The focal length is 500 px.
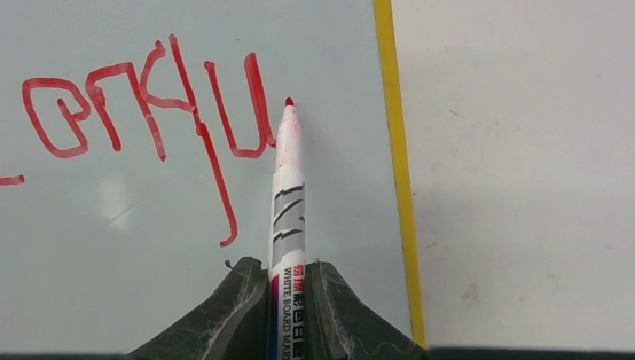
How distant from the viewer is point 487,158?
13.99 inches

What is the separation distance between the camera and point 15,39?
0.15 metres

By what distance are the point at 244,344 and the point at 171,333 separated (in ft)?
0.04

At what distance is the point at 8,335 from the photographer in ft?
0.63

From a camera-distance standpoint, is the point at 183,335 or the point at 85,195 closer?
the point at 183,335

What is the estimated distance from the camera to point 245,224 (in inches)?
7.59

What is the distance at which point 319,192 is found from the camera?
0.635 ft

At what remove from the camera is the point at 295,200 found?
14.0cm

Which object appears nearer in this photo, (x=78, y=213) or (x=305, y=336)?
(x=305, y=336)

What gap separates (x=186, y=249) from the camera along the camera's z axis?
0.630ft

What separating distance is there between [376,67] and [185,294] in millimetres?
117

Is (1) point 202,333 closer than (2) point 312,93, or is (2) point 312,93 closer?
(1) point 202,333

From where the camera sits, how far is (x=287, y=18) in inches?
6.61

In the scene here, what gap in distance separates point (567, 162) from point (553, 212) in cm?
4.1

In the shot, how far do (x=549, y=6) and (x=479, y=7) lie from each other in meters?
0.06

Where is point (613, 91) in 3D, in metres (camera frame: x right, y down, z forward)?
(0.217, -0.065, 0.377)

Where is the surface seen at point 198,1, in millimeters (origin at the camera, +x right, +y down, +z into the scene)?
(-38, -57, 160)

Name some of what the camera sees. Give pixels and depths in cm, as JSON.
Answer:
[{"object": "white whiteboard marker", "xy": [289, 198], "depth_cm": 14.0}]
